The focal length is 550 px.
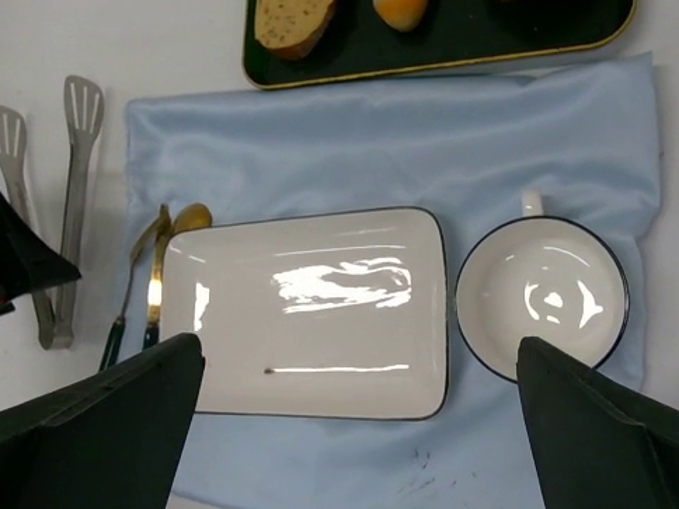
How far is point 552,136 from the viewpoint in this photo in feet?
1.237

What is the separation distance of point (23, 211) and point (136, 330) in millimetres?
208

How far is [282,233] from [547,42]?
24.7cm

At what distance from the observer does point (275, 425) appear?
44.6 centimetres

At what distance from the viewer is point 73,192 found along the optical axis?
58.6 cm

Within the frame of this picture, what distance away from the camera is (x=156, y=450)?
12.2 centimetres

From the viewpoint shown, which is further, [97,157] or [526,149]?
[97,157]

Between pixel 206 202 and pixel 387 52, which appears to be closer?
pixel 387 52

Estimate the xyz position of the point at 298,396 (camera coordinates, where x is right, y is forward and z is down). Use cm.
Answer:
(-3.2, 42.9, 11.1)

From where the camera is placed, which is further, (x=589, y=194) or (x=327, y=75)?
(x=327, y=75)

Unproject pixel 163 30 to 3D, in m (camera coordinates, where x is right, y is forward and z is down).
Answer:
(-0.173, 0.564, -0.222)

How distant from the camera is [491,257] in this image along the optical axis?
359 millimetres

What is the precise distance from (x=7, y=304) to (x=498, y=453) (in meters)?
0.441

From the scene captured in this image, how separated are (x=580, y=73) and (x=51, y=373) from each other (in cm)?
55.3

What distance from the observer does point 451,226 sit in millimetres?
406

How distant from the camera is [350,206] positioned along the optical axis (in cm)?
44.8

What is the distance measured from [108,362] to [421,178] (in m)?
0.337

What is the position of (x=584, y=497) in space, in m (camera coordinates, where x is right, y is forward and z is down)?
(0.045, 0.096, 0.045)

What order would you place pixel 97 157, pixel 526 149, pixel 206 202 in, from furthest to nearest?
1. pixel 97 157
2. pixel 206 202
3. pixel 526 149

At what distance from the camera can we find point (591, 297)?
1.119ft

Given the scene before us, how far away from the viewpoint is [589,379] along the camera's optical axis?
4.09 inches

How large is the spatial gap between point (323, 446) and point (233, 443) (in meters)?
0.084

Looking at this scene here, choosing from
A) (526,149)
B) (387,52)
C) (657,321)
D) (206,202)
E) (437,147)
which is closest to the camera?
(657,321)
